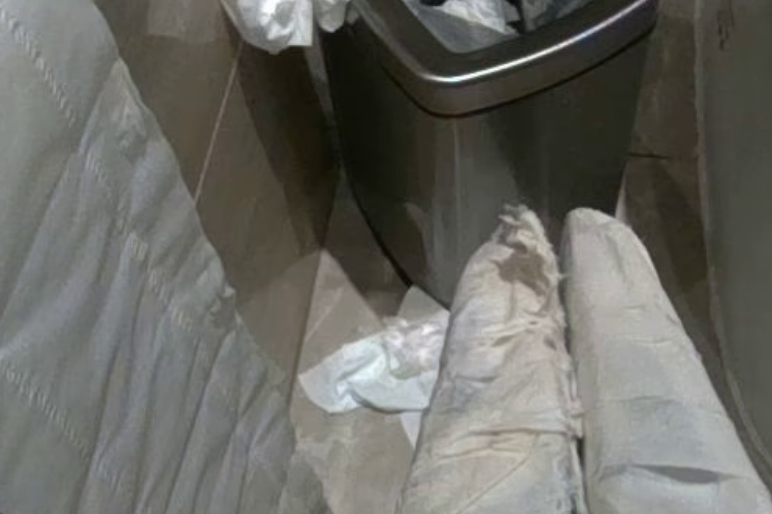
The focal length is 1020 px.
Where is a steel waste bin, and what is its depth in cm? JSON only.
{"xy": [478, 67], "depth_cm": 58.6}
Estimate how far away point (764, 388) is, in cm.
69.9
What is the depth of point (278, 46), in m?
0.617
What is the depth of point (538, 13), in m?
0.733
